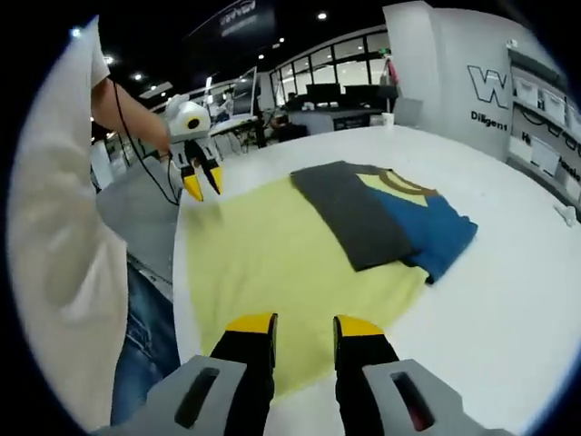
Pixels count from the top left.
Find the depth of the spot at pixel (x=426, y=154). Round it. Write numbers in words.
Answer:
forty-nine centimetres
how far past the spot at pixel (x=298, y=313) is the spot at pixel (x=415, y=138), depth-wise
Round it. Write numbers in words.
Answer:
fifty centimetres
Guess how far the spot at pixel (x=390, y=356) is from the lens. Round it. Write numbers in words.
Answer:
six centimetres
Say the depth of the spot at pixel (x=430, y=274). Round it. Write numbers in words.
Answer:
seventeen centimetres
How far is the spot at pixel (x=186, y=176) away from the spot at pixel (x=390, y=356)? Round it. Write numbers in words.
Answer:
thirty-four centimetres
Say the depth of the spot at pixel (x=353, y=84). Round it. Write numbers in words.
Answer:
three hundred four centimetres
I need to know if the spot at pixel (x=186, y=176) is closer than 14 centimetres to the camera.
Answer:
no
